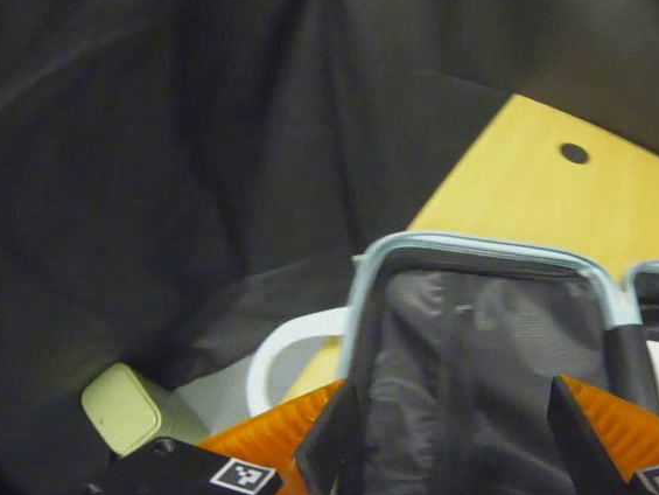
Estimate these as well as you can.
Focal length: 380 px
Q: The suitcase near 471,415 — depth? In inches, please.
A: 9.1 inches
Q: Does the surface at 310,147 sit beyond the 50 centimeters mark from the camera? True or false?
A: true
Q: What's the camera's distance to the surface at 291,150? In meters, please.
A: 0.790 meters
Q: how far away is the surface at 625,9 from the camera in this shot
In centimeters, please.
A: 31.3 centimeters
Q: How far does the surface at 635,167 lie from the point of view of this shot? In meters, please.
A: 0.439 meters
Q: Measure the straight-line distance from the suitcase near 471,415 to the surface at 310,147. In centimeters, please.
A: 72.2 centimeters
